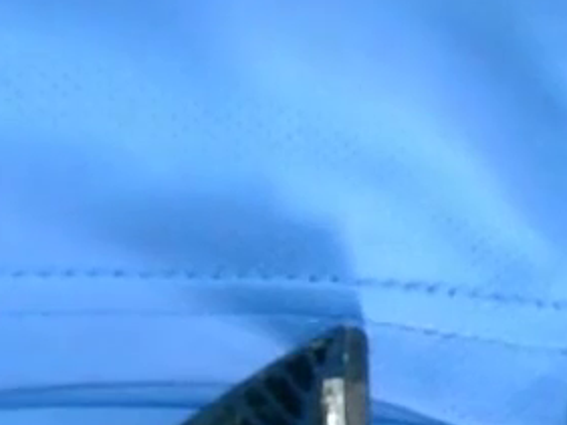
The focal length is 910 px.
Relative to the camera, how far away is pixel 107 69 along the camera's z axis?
0.117m

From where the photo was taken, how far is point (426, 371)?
132 mm

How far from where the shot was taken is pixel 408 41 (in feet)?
0.369

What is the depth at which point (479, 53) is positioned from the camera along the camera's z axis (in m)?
0.112

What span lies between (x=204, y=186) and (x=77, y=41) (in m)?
0.024

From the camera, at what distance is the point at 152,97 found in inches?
4.66

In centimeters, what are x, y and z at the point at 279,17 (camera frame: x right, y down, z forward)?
(0.0, -2.4, 11.3)

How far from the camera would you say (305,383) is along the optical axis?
0.118m

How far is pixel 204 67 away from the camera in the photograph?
0.116 m

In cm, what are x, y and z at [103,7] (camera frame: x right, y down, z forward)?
(-2.1, -2.4, 11.4)

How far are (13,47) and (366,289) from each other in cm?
5.5

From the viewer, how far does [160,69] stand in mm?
117

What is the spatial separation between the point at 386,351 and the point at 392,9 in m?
0.050

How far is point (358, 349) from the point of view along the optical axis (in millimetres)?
125

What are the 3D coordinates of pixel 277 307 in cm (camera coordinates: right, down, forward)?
(-0.1, 1.4, 13.2)
